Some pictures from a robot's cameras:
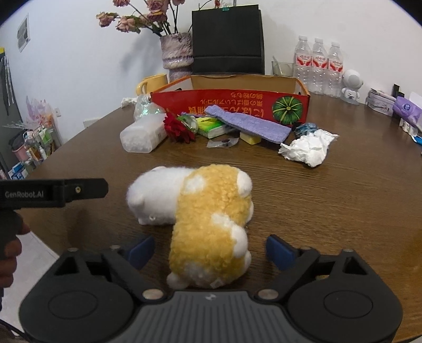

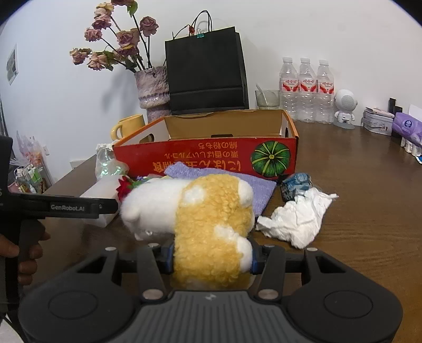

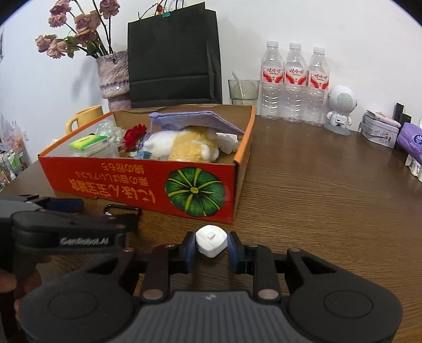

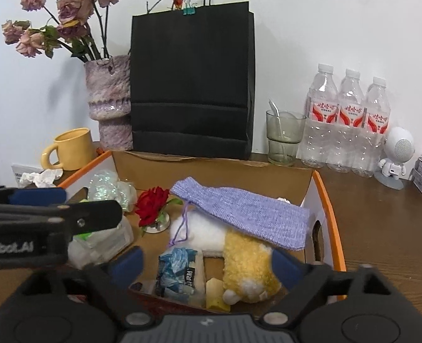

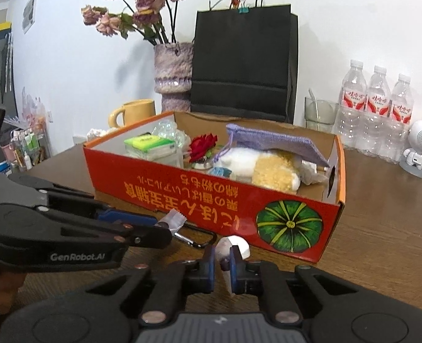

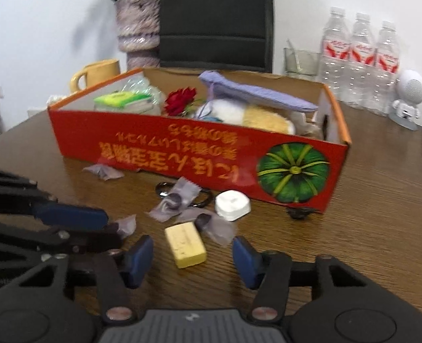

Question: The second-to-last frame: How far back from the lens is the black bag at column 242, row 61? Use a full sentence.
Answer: The z-distance from the camera to the black bag at column 242, row 61 is 48.3 centimetres.

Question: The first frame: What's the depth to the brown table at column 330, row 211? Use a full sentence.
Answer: From where the picture was taken, the brown table at column 330, row 211 is about 18.7 centimetres away.

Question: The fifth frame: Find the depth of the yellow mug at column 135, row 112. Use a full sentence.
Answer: From the look of it, the yellow mug at column 135, row 112 is 57.7 centimetres from the camera.

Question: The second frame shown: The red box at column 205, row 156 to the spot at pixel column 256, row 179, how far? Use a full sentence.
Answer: Measured point to point, the red box at column 205, row 156 and the spot at pixel column 256, row 179 are 8.6 centimetres apart.

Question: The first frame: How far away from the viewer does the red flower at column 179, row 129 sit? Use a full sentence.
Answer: The distance between the lens and the red flower at column 179, row 129 is 30.1 centimetres.

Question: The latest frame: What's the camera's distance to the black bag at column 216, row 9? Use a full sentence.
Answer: From the lens, the black bag at column 216, row 9 is about 44.3 centimetres away.

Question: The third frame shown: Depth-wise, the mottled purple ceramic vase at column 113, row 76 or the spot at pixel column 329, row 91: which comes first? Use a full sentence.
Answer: In the depth comparison of the mottled purple ceramic vase at column 113, row 76 and the spot at pixel column 329, row 91, the closer one is the spot at pixel column 329, row 91.

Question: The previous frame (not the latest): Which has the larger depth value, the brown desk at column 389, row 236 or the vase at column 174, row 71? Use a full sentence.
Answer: Of the brown desk at column 389, row 236 and the vase at column 174, row 71, the more distant from the viewpoint is the vase.

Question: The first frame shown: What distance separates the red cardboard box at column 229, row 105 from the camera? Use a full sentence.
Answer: The z-distance from the camera to the red cardboard box at column 229, row 105 is 35.4 centimetres.

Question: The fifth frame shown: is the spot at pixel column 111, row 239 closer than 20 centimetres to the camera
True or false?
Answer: true

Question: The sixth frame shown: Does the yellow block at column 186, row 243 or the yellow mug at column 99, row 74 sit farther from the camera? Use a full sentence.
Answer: As for the yellow block at column 186, row 243 and the yellow mug at column 99, row 74, the farther away is the yellow mug.

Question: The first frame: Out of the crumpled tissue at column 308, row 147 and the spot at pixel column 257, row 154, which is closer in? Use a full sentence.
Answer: Of the crumpled tissue at column 308, row 147 and the spot at pixel column 257, row 154, the camera is closer to the crumpled tissue at column 308, row 147.

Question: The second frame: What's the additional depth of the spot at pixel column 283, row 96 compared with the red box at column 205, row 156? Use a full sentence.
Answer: The front-to-back separation from the red box at column 205, row 156 back to the spot at pixel column 283, row 96 is 26.4 centimetres.

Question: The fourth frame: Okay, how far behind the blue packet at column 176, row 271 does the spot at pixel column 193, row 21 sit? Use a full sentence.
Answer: The range offset of the spot at pixel column 193, row 21 beyond the blue packet at column 176, row 271 is 17.5 centimetres.

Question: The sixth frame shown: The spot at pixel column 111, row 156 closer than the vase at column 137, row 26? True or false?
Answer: true

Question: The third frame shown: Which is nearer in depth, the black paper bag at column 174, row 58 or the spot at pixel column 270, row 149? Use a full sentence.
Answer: Comparing how far the black paper bag at column 174, row 58 and the spot at pixel column 270, row 149 are from the camera, the nearer is the spot at pixel column 270, row 149.

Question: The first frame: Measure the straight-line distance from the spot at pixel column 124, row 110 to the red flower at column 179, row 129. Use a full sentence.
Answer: distance from the spot at pixel column 124, row 110 to the red flower at column 179, row 129 is roughly 39.7 centimetres

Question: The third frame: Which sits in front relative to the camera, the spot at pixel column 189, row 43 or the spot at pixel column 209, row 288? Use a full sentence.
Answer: Of the spot at pixel column 189, row 43 and the spot at pixel column 209, row 288, nearest the camera position is the spot at pixel column 209, row 288.

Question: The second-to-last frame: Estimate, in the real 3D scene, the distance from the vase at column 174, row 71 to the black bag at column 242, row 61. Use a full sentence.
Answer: In the real scene, the vase at column 174, row 71 and the black bag at column 242, row 61 are separated by 19.5 centimetres, point to point.

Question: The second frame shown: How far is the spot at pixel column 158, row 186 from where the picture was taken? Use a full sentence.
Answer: The estimated depth of the spot at pixel column 158, row 186 from the camera is 14.9 centimetres.

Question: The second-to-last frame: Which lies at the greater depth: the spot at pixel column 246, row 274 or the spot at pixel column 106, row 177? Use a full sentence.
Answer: Between the spot at pixel column 246, row 274 and the spot at pixel column 106, row 177, the more distant from the lens is the spot at pixel column 106, row 177.

